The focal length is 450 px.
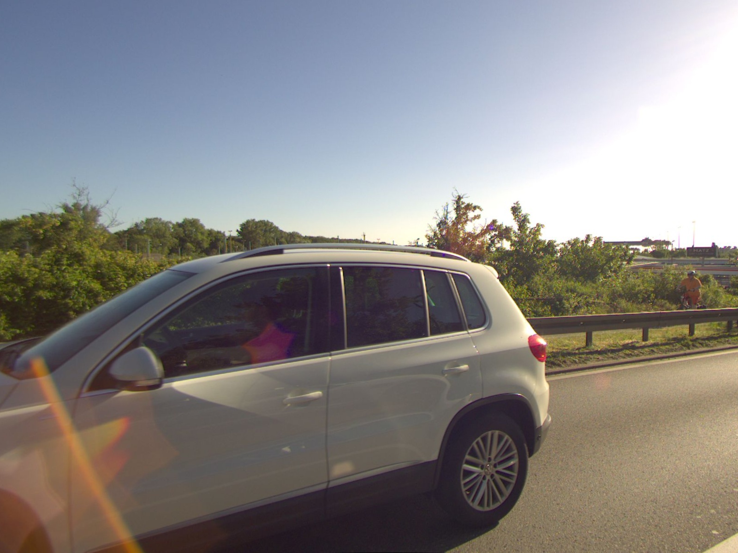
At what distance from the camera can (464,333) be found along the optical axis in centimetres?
273

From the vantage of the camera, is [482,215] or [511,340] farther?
[482,215]

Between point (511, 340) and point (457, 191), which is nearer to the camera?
point (511, 340)

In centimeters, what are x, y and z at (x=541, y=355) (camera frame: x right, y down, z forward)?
(115, 51, 297)

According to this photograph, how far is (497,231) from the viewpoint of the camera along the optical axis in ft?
50.8

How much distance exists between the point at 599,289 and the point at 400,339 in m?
16.2

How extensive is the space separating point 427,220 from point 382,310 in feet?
47.4

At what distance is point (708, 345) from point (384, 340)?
33.4 feet

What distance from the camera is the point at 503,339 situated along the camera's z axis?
2.87 metres

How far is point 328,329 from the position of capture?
92.0 inches

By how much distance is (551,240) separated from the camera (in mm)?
17738

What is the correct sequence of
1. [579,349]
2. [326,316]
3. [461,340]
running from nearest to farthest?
[326,316] < [461,340] < [579,349]

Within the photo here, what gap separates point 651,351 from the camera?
28.3ft

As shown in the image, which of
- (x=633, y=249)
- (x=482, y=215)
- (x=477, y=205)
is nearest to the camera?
(x=482, y=215)

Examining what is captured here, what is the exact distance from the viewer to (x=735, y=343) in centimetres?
1009

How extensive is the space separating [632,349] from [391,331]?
7.40 m

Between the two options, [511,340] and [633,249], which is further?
[633,249]

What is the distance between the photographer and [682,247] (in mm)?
55374

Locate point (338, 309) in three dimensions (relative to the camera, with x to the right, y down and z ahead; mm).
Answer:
(-154, 168, 2424)

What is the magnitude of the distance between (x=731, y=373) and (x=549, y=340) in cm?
616

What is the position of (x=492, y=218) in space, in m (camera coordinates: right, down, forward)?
(4.28, -1.92, 15.47)

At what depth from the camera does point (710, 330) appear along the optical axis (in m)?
10.8

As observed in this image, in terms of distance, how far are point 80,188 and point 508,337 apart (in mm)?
14115
